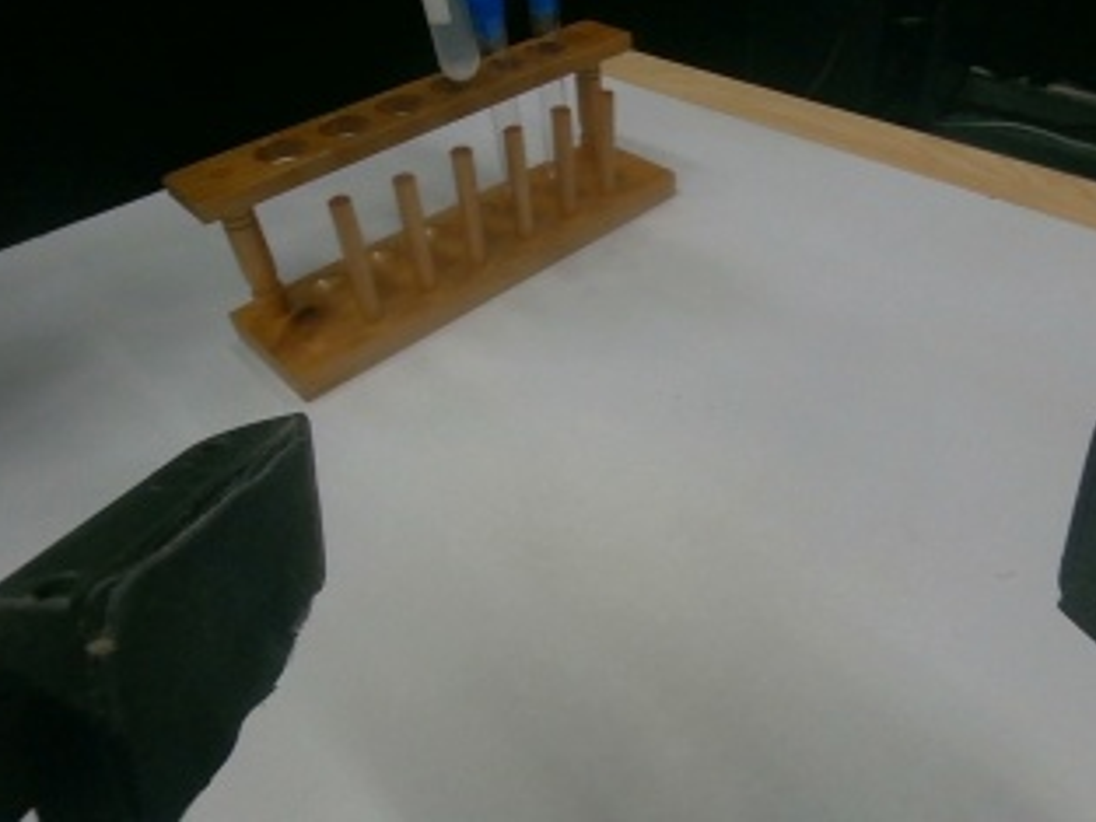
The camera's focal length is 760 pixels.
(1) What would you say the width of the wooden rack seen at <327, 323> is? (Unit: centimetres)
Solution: About 10.2 centimetres.
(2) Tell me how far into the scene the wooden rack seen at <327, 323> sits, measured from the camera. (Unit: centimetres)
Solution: About 34.4 centimetres.
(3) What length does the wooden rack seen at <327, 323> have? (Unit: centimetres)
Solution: About 19.9 centimetres.
